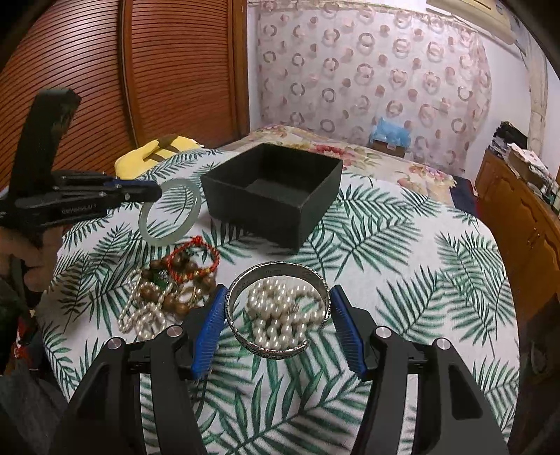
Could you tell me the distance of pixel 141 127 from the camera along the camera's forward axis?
2.357ft

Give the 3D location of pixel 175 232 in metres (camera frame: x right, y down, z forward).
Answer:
(-0.120, -0.004, 0.232)

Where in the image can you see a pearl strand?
(136,312)

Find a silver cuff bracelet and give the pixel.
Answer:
(241, 280)

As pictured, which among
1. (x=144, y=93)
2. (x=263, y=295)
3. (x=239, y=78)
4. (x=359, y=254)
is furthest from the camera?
(x=239, y=78)

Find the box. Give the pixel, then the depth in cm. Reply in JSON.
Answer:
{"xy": [259, 214], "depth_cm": 21.2}

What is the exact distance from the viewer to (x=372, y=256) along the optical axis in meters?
0.21

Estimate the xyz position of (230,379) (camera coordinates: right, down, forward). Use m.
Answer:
(-0.035, 0.104, 0.128)

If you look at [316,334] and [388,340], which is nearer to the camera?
[388,340]

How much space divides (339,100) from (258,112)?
911mm

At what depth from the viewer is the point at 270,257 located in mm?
215

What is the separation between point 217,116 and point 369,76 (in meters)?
1.39

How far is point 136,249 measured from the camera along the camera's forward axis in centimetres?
22.3

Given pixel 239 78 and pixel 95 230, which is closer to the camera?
pixel 95 230

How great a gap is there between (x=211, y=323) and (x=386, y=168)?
1.19m

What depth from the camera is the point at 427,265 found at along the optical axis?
7.84 inches

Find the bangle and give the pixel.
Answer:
(196,210)

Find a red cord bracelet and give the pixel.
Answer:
[192,259]

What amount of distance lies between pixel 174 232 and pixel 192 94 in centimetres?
104.0

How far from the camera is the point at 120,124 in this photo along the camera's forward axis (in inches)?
25.38

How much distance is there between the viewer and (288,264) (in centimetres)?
13.3

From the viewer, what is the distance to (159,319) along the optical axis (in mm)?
150
